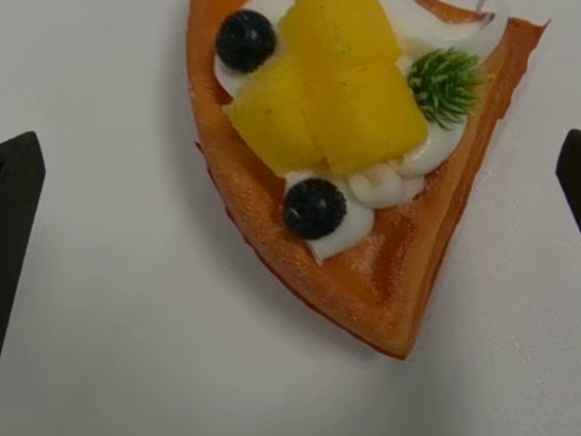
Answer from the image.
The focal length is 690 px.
point-to-point distance the triangle bread at (x=349, y=133)–the small green spiky sprig at (x=445, y=85): 2.5 centimetres.
point-to-point distance pixel (x=211, y=98)–pixel (x=557, y=389): 10.9 centimetres.
point-to-point distance pixel (x=208, y=66)–pixel (x=453, y=387): 9.9 centimetres.
point-to-point distance pixel (x=120, y=341)–pixel (x=562, y=163): 12.3 centimetres.
pixel (x=211, y=98) depth (from camera): 16.1 centimetres.
